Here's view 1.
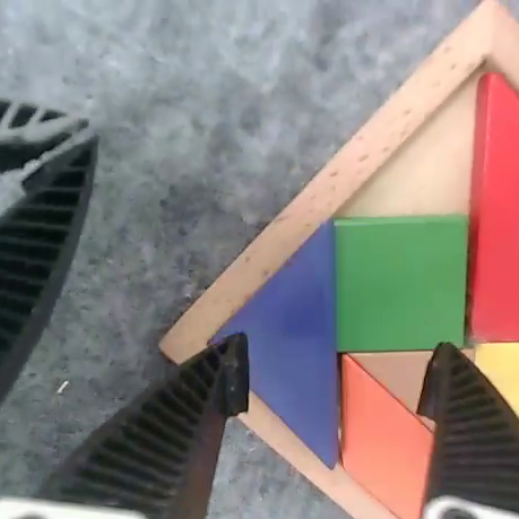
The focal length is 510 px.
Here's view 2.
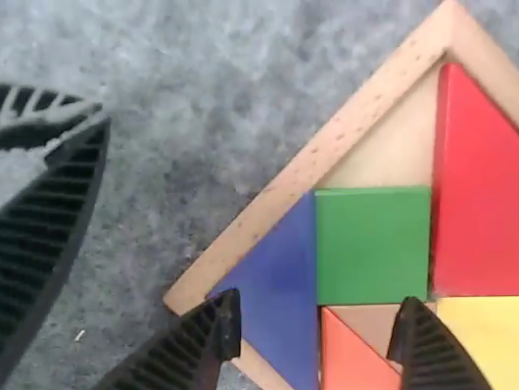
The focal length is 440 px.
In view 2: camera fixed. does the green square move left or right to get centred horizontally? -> Left.
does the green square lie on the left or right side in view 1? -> Right.
